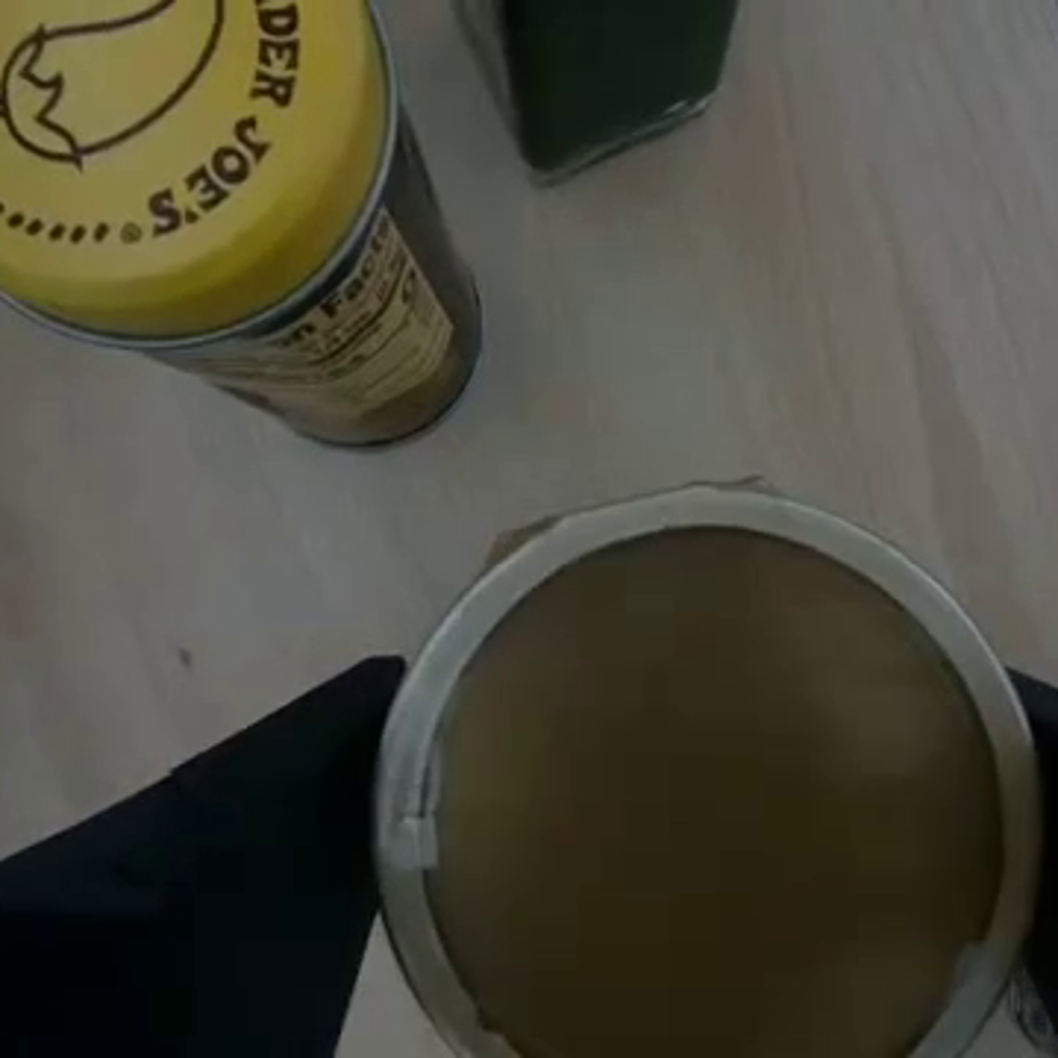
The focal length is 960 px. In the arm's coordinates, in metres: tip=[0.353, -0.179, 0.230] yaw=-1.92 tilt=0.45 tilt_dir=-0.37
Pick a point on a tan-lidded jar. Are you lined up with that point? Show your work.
Tan-lidded jar: at (700, 777)
Spot straight below the gripper: (679, 696)
Gap right in the image ≈ -0.001 m
Gap up in the image ≈ -0.005 m
Image right, in the arm's axes = (cos(yaw), sin(yaw)) = (cos(-1.92), sin(-1.92)) = (-0.342, -0.940)
Image up, in the arm's axes = (-sin(yaw), cos(yaw)) = (0.940, -0.342)
Move = gap right · image right + gap up · image up = -0.001 · (-0.342, -0.940) + (-0.005) · (0.940, -0.342) = (-0.004, 0.003) m
Target = tip + move = (0.353, -0.179) + (-0.004, 0.003) = (0.349, -0.176) m
Distance to move = √((-0.004)² + 0.003²) = 0.005 m
Lined up (within 0.02 m)? 0.005 < 0.02, so yes
